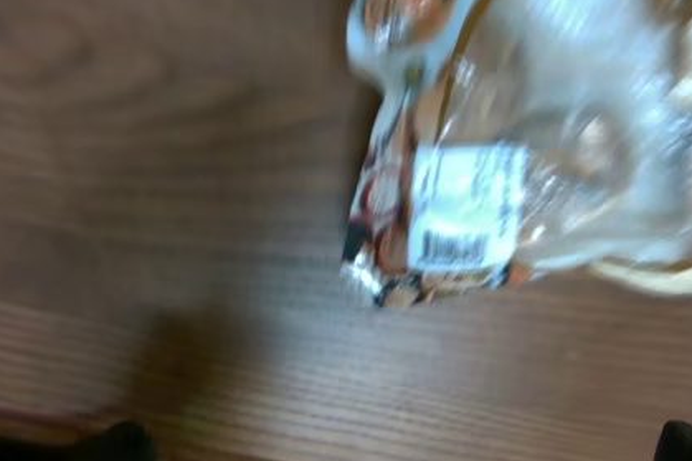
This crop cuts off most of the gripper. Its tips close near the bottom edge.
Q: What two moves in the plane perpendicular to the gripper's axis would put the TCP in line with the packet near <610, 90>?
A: Right: 75 mm; up: 45 mm.
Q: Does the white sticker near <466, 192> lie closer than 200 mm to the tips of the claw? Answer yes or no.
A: Yes.
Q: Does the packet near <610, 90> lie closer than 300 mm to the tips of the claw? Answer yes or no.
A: Yes.
